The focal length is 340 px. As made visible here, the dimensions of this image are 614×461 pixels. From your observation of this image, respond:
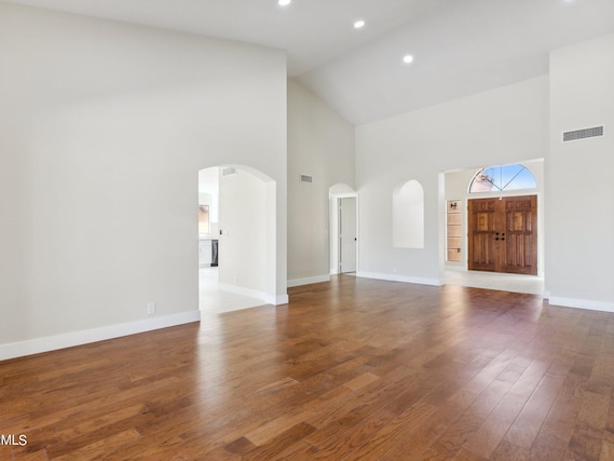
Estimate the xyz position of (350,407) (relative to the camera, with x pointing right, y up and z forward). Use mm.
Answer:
(303, -1259, 2413)

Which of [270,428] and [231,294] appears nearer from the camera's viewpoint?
[270,428]

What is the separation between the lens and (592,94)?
17.4ft

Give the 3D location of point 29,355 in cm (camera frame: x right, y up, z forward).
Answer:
(-285, -128, 335)

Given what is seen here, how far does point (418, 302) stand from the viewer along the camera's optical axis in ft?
19.1

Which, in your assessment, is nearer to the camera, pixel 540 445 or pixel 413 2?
pixel 540 445

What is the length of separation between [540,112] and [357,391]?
6.09 m

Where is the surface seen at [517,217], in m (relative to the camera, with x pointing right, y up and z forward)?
(5.79, 0.35, 9.56)

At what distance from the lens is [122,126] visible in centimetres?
395

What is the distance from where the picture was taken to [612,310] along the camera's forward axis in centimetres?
522

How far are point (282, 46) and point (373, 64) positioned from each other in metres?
2.08

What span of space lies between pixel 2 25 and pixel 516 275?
1109 cm

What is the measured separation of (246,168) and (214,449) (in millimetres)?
3954

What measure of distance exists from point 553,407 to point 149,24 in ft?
18.2

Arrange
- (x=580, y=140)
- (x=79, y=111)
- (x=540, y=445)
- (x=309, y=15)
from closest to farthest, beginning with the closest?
(x=540, y=445), (x=79, y=111), (x=309, y=15), (x=580, y=140)

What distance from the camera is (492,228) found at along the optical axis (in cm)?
1003

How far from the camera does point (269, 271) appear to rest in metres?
5.63

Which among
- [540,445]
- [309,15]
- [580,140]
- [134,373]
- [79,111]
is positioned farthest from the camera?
[580,140]

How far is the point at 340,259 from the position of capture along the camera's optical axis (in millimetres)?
9464

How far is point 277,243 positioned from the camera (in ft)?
18.1

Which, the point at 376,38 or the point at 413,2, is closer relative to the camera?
the point at 413,2

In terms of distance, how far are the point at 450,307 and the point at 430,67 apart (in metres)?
4.39

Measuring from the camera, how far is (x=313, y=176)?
778 centimetres
